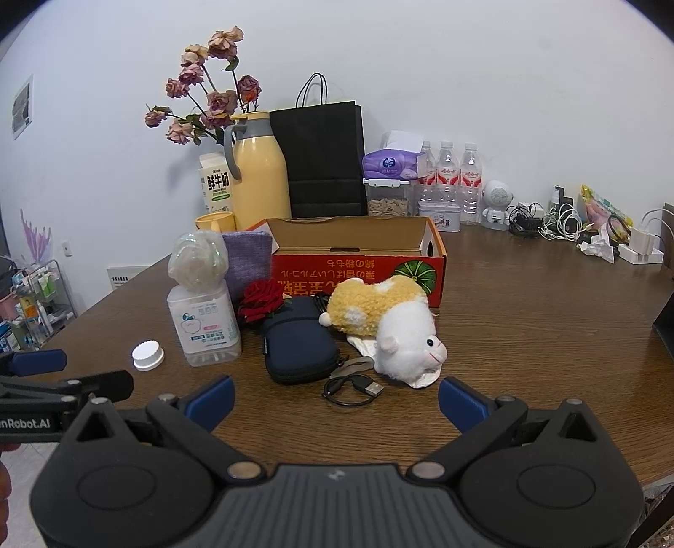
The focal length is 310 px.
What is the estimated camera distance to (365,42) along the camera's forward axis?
0.635 metres

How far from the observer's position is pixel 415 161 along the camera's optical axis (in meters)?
0.644

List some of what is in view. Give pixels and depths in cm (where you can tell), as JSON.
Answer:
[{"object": "dark zip pouch", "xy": [301, 346], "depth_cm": 29.6}, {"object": "plush sheep", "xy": [388, 325], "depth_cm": 27.7}, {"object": "red fabric rose", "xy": [261, 302], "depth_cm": 33.6}, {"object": "short black cable", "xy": [352, 390]}, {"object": "open orange box", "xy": [358, 270]}, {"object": "wooden table", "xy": [527, 321], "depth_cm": 35.4}]

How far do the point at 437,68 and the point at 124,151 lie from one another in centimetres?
115.2

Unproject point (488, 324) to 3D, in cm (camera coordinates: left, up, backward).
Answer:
(-18.4, -2.4, -35.4)

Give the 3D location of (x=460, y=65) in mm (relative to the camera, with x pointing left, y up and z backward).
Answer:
(-326, 640, -614)

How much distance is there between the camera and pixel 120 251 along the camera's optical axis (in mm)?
1141

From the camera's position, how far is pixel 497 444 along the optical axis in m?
0.068

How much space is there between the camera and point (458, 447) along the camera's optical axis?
0.064 meters

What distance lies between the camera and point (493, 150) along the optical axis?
0.710 metres

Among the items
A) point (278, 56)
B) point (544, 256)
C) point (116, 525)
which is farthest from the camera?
point (278, 56)

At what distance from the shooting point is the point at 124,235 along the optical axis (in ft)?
3.603

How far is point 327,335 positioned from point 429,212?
1.729ft

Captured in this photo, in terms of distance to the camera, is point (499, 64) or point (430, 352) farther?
point (499, 64)

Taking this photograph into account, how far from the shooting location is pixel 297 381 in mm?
279

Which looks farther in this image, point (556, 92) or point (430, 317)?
point (556, 92)

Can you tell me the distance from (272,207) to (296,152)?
0.183 m

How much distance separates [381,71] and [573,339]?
0.787 m
